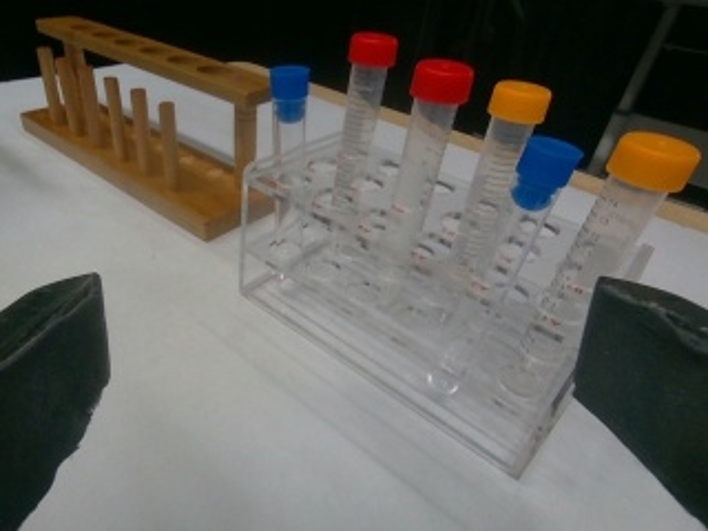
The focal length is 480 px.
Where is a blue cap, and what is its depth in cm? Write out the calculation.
Location: (552, 158)
Endpoints: (521, 207), (560, 140)
Size in pixels = √((560 − 521)² + (207 − 140)²) = 78 px
Physical size ≈ 2.3 cm
Distance from the camera = focal length × physical size ÷ size in pixels = 480 × 2.3 ÷ 78 = 14.2 cm
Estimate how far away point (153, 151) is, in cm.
36.3
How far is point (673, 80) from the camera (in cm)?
148.2
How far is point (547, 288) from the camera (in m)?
0.17
